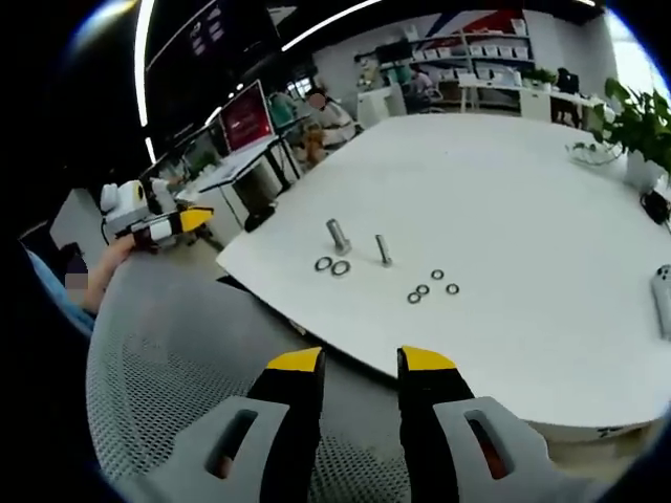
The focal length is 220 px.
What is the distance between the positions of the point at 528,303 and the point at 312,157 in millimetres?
2781

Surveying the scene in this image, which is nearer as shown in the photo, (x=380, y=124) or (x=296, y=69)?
(x=380, y=124)

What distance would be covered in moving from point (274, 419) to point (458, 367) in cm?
23.3

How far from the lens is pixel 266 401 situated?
6.1cm

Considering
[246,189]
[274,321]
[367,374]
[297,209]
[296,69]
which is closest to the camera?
[367,374]

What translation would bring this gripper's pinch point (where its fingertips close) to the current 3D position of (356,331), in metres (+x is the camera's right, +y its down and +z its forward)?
(-0.002, 0.054, 0.164)

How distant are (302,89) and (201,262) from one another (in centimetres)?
449.9

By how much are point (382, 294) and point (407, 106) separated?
4.74 metres

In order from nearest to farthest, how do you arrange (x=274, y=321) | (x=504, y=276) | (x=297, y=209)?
(x=504, y=276) → (x=274, y=321) → (x=297, y=209)

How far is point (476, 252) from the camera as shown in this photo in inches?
12.41

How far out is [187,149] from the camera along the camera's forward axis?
4.01 m

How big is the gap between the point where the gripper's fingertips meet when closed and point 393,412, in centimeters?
14.6

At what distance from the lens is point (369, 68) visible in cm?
388.7

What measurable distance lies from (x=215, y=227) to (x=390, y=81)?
408.4 centimetres

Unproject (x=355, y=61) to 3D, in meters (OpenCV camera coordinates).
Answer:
(0.142, -4.870, 4.105)

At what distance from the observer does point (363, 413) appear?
204mm

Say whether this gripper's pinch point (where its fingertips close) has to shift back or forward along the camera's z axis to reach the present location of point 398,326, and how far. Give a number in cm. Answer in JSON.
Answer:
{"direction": "forward", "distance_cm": 15.0}

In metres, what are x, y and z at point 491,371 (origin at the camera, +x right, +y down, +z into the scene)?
(0.162, 0.137, 0.190)

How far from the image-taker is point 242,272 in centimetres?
48.8

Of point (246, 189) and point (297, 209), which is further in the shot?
point (246, 189)

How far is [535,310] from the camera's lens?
0.21 m

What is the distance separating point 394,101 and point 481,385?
4721 mm

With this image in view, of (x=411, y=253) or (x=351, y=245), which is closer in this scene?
(x=411, y=253)

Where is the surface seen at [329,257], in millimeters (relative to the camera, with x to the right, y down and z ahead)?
(-39, 10, 421)

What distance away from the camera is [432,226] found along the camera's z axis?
390 millimetres

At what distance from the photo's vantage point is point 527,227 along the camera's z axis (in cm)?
30.5

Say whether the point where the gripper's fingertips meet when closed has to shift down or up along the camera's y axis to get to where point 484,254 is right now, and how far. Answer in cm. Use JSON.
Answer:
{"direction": "up", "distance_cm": 5.2}
